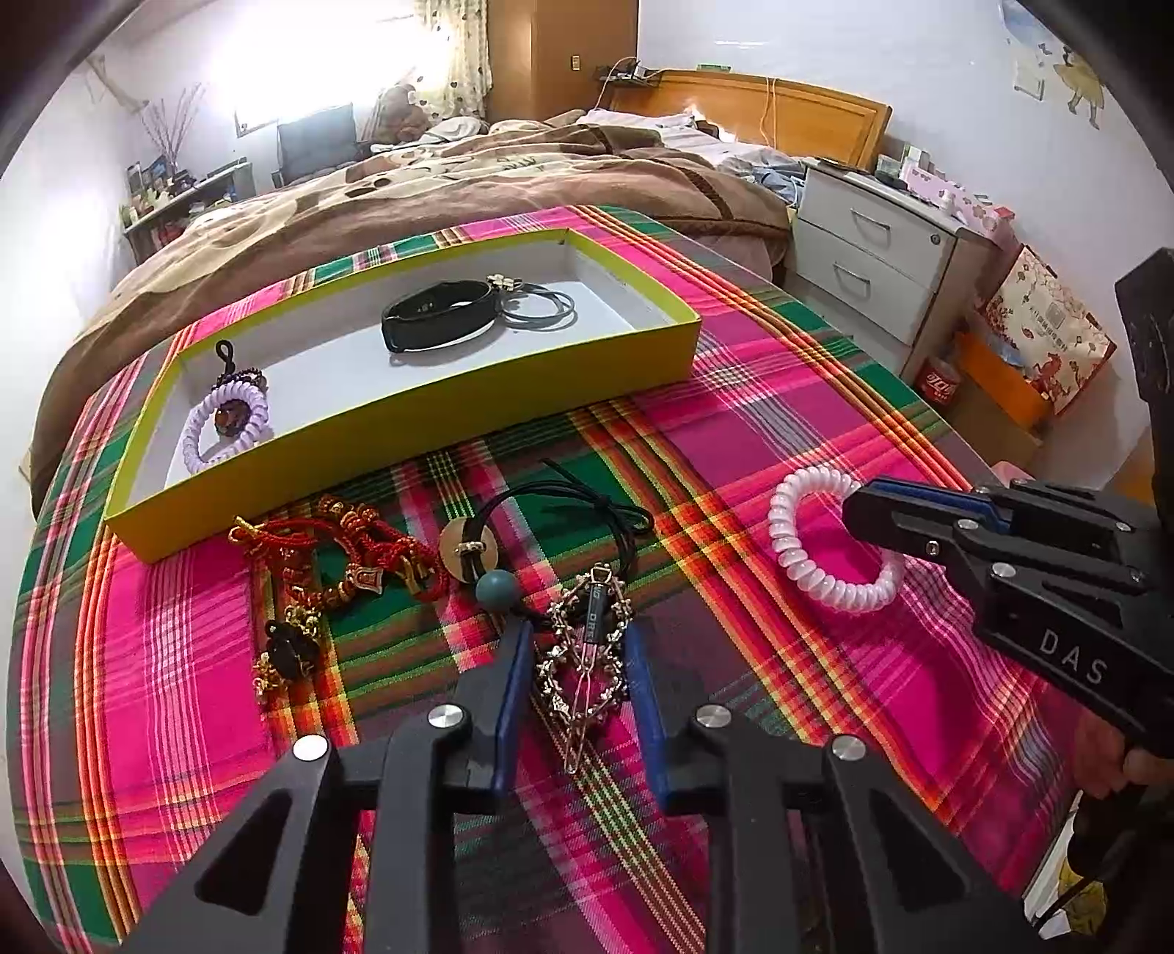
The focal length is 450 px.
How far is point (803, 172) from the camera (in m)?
0.902
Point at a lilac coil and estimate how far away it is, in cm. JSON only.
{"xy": [853, 597], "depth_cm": 12.3}
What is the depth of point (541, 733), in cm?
11.1
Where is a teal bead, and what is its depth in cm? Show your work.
Pixel: (499, 591)
Opposite edges: (475, 591), (520, 591)
Size in pixels = 520 - 475 = 45 px
Real size: about 1.3 cm
Depth = focal length * real size / size in pixels = 450 * 1.3 / 45 = 13.0 cm
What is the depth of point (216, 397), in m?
0.168
